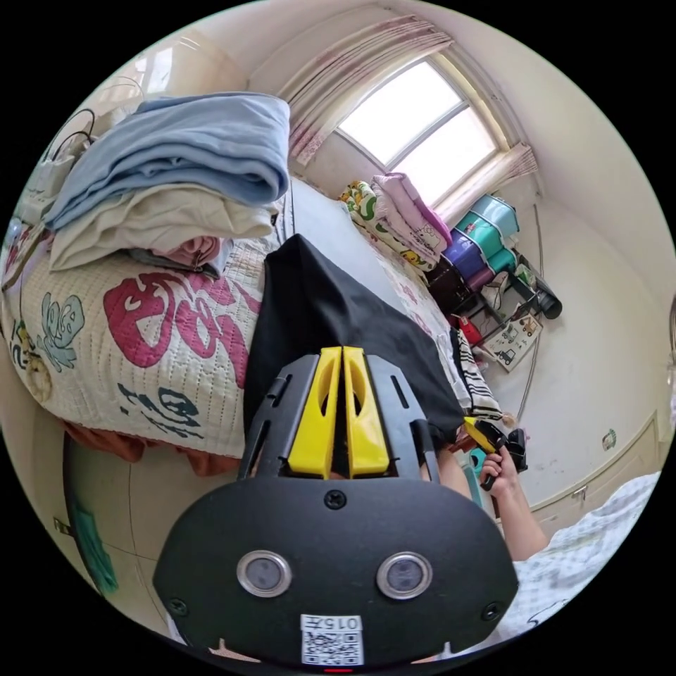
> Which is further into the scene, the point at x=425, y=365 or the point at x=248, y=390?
The point at x=425, y=365 is more distant.
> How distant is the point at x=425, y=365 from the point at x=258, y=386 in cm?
They're about 43.8 cm apart.
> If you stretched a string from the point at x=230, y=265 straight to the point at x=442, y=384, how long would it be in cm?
It's about 58.2 cm.
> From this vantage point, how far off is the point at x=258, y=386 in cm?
Somewhere near 19.9 cm.
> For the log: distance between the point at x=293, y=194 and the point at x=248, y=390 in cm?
Best guess: 92.4 cm.
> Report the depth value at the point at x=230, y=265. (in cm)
It's about 29.5 cm away.
